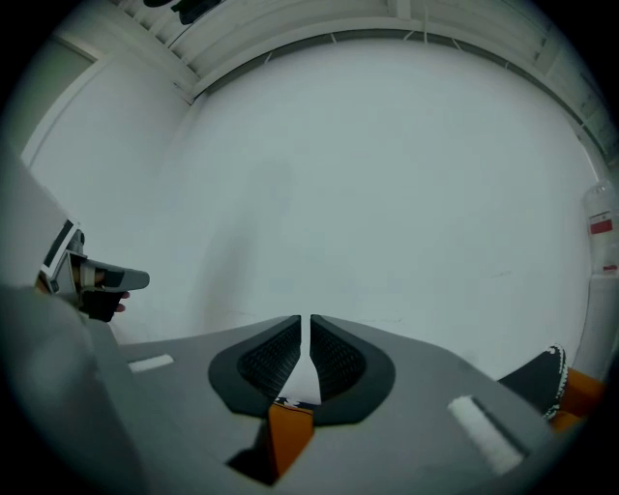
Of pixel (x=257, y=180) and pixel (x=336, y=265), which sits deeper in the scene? pixel (x=257, y=180)
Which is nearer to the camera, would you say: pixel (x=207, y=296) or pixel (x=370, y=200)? pixel (x=370, y=200)
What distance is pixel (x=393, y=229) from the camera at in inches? 13.0 inches
